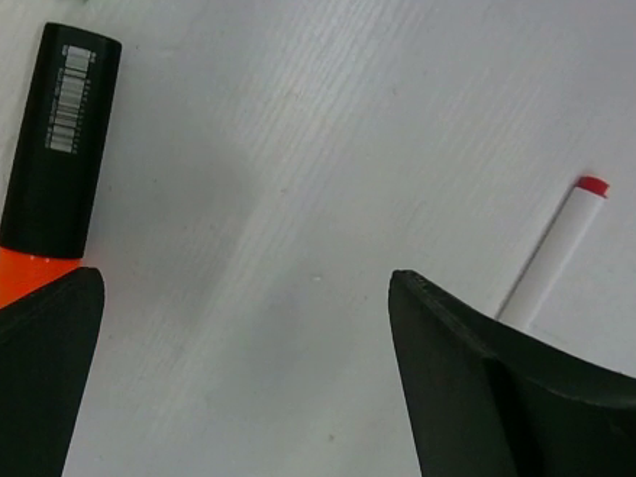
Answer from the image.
Query: distance camera the surface at [171, 141]
Give it in centimetres.
Result: 19.3
Query: quick q: the surface at [516, 270] under 60 cm from the cam? Write 1 for yes and 0 for no.
Result: 1
Query: Between the surface at [458, 442] and the surface at [333, 121], which is nearer the lens?
Result: surface at [458, 442]
Query: Measured from the camera, is the surface at [541, 45] farther than the surface at [591, 422]? Write 1 for yes and 0 for no.
Result: 1
Query: Estimate how far the surface at [458, 442] lies from the surface at [541, 45] in the physical scene. Give it in centimetres.
Result: 18.4
Query: Tell me how far it is between the surface at [171, 141] and the surface at [252, 455]. Give it in centimetres.
Result: 13.9
Query: Say the depth of the surface at [252, 455]. Give it in centimetres.
Result: 24.4
